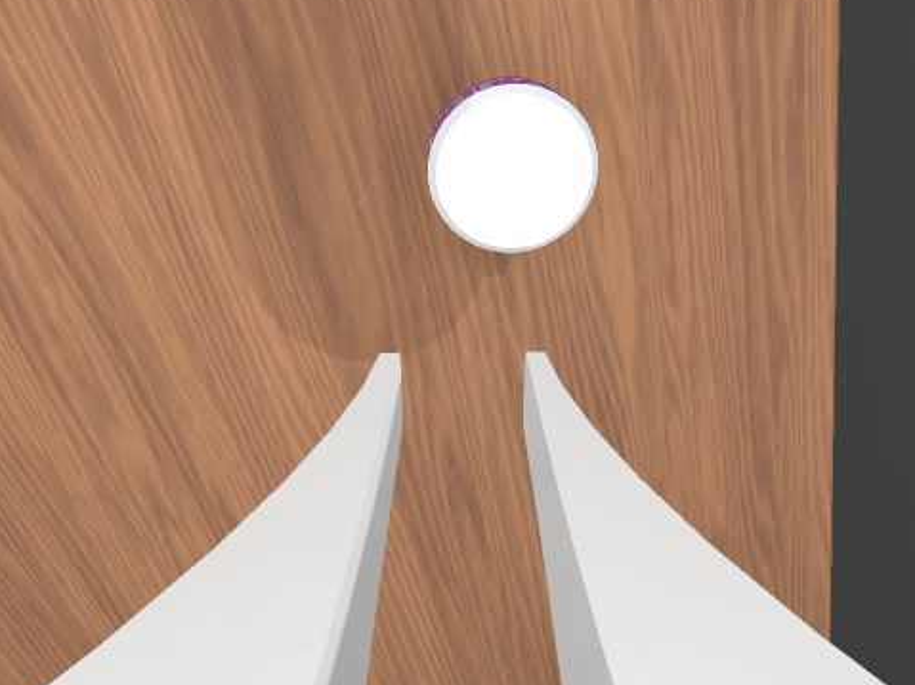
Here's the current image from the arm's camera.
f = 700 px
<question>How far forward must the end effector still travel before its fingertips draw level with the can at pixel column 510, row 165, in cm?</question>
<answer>22.3</answer>
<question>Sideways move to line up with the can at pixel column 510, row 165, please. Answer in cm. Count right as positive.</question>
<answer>+2.4</answer>
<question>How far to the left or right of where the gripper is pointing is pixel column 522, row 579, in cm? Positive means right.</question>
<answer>+4.1</answer>
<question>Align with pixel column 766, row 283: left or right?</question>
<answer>right</answer>
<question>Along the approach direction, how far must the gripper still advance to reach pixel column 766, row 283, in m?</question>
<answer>0.273</answer>
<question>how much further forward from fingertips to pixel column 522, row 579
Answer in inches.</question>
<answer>11.3</answer>
